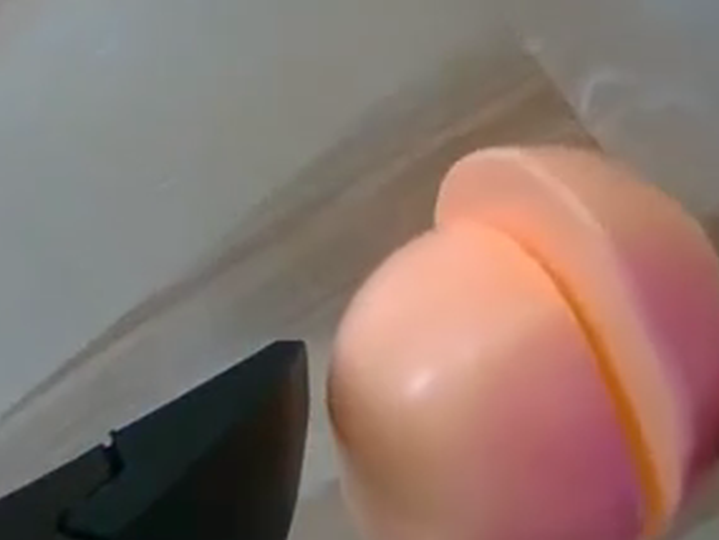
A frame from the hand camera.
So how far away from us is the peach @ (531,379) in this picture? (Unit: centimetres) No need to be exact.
9 cm
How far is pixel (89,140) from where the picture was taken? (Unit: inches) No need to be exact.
5 in
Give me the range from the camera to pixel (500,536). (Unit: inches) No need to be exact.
4 in
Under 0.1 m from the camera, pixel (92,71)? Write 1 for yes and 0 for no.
0
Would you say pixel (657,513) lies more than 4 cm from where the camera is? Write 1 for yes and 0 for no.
1
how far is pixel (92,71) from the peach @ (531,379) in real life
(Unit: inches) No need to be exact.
3 in
